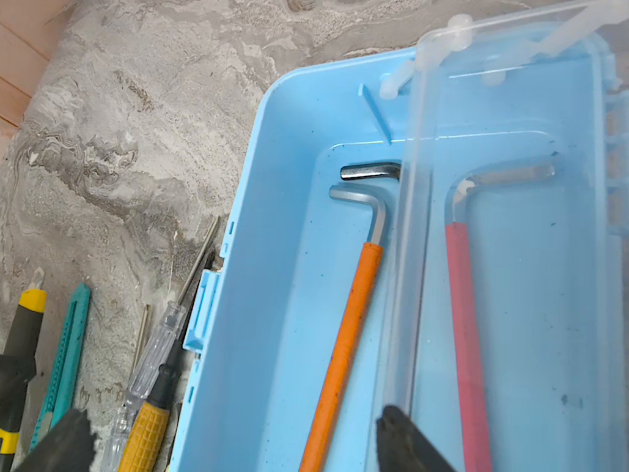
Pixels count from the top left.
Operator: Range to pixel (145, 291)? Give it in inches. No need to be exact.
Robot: 13 in
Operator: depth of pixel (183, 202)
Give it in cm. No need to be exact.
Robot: 34 cm
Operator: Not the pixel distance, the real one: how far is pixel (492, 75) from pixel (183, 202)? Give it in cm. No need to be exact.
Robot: 24 cm
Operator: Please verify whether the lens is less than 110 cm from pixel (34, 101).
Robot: Yes
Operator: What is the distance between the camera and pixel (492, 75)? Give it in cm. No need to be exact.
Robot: 20 cm
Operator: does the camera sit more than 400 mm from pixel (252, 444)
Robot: No
